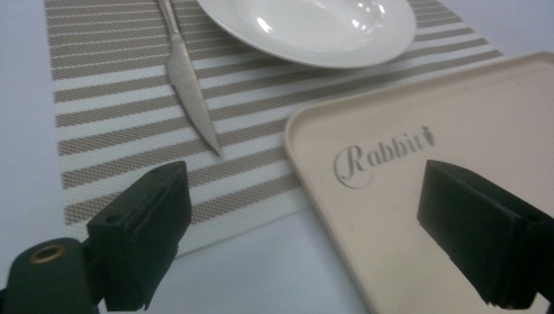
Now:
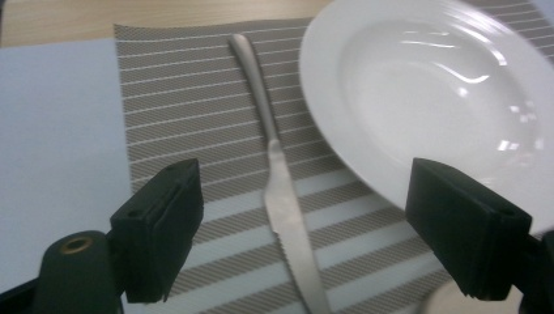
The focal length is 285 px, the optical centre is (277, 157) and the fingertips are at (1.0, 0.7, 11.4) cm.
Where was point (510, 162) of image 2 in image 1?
[360, 36]
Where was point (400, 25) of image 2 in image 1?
out of view
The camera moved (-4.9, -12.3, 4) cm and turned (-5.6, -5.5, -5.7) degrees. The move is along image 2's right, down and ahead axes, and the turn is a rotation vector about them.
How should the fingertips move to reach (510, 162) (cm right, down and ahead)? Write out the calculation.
Same point in image 1: (360, 36)
Lens distortion: small
With the camera's turn undone = (360, 36) rotated by (5.6, 5.5, 5.7) degrees = (410, 8)
Disparity in y = 8 - 162 = -154 px
Pixels from centre = 8 - 157 = -149 px
Depth = (focal length * move down - pixels from centre * move ahead) / disparity = (285 * (-12.3) - (-149) * 4) / (-154) = (-3505.5 - (-596)) / (-154) = -2909.5 / (-154) = 18.9 cm
Right of the camera ≈ 15.7 cm
Down from the camera ≈ 0.4 cm
From the fingertips = (right, down, depth) - fingertips = (15.7, 0.4, 18.9) - (1.0, 0.7, 11.4) = (14.7, -0.3, 7.5) cm
Between the fingers? no
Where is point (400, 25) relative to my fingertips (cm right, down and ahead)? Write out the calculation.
Same point in image 1: out of view, so can't triangulate
Depth by eye ≈ 24.0 cm
Right of the camera ≈ 10.5 cm
Down from the camera ≈ -11.2 cm
From the fingertips = (right, down, depth) - fingertips = (10.5, -11.2, 24.0) - (1.0, 0.7, 11.4) = (9.5, -11.9, 12.6) cm
Between the fingers? no
